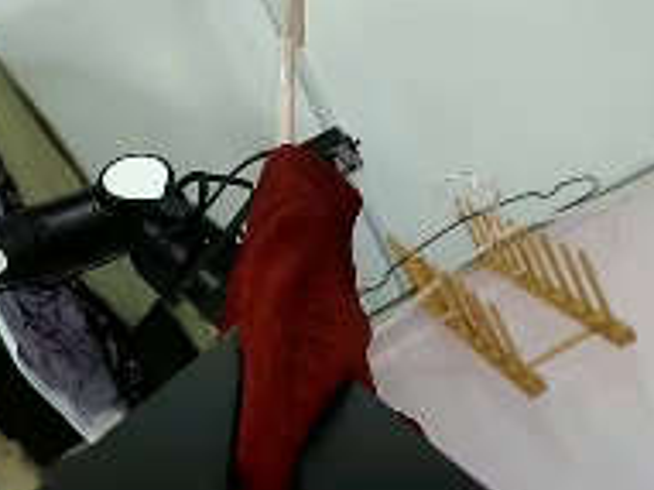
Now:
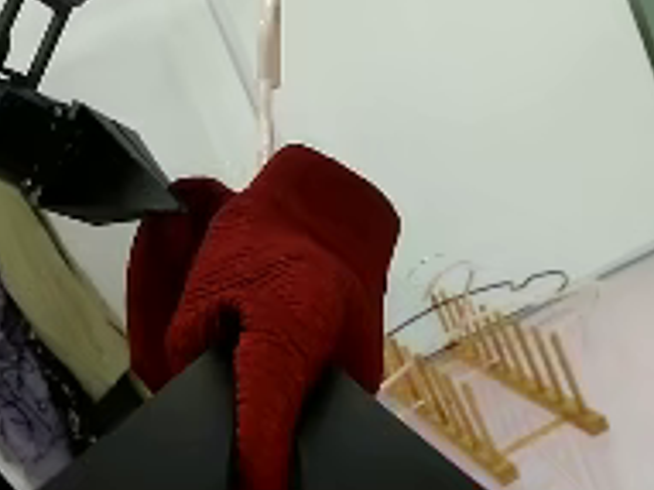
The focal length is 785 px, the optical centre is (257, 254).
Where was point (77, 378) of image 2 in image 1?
[112, 309]
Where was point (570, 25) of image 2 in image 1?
out of view
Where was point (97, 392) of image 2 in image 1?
[132, 320]
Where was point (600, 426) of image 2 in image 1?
[628, 337]
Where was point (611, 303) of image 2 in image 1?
[641, 207]
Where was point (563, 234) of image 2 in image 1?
[592, 137]
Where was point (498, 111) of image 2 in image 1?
[523, 12]
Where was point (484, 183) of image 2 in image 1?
[510, 89]
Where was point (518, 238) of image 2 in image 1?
[546, 143]
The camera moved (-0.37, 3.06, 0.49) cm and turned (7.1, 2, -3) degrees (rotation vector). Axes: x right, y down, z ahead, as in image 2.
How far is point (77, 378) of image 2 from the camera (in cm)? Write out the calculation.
In image 1: (112, 309)
Lens distortion: small
Without the rotation = (112, 309) rotated by (-7.1, -2, 3) degrees = (76, 400)
Disparity in y = 400 - 378 = 22 px
Pixels from centre = 400 - 254 = 146 px
Depth = (focal length * move down - pixels from centre * move ahead) / disparity = (785 * 3.06 - 146 * 0.49) / 22 = (2402.1 - 71.54) / 22 = 2330.56 / 22 = 105.9 cm
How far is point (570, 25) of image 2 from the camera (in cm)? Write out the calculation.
In image 1: out of view, so can't triangulate
Estimated depth ≈ 125.2 cm
